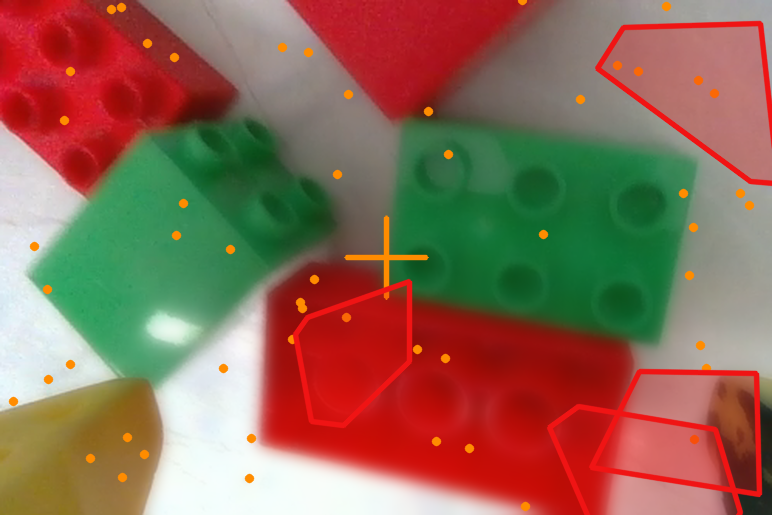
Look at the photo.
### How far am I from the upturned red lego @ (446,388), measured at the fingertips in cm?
1.6 cm

